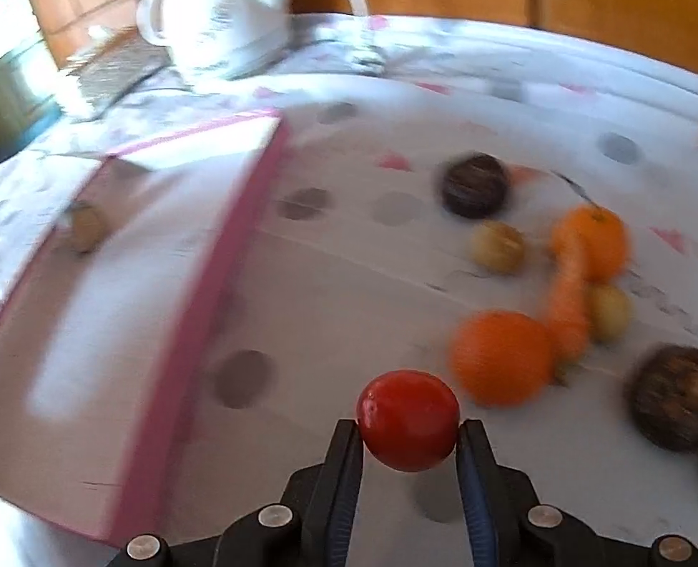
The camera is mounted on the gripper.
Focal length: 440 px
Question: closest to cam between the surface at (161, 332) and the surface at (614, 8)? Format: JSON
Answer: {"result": "surface at (161, 332)"}

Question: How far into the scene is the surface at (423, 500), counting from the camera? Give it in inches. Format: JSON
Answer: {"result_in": 5.7}

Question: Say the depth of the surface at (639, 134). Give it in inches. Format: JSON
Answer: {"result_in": 9.8}

